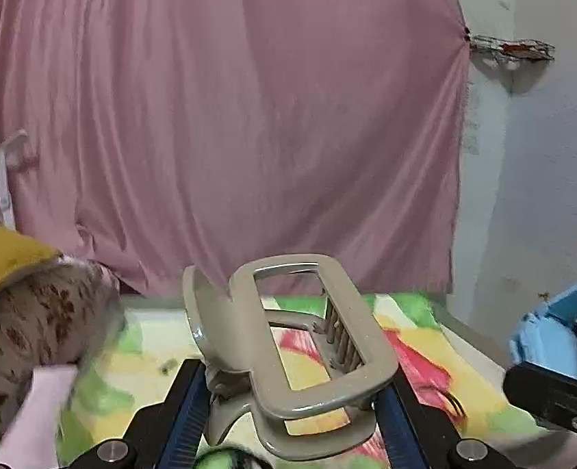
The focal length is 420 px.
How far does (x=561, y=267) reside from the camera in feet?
3.775

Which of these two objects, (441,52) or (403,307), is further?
(441,52)

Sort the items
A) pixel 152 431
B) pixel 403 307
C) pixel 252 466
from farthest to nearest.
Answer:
1. pixel 403 307
2. pixel 252 466
3. pixel 152 431

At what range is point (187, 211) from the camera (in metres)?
1.298

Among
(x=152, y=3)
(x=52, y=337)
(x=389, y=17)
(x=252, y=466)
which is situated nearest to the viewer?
(x=252, y=466)

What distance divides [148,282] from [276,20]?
927 mm

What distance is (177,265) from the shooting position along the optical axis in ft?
4.399

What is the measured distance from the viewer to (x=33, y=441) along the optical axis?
209 mm

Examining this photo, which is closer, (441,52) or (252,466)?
(252,466)

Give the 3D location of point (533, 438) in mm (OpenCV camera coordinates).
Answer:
(158, 128, 214)

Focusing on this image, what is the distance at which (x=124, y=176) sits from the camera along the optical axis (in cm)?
123.9

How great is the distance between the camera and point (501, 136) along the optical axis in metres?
1.453

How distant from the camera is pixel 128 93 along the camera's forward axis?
117.9cm

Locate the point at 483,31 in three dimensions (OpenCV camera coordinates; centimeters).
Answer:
(72.4, -77.6, 132.9)

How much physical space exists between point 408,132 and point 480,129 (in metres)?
0.328

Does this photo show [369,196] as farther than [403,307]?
Yes

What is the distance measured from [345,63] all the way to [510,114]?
709mm

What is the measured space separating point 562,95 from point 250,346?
4.906ft

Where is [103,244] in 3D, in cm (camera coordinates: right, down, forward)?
(-60.0, 2.5, 127.8)

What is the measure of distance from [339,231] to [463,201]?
50.5 cm

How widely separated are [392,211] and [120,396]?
1234mm

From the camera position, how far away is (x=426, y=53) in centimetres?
128.6

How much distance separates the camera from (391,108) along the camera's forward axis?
1.306m
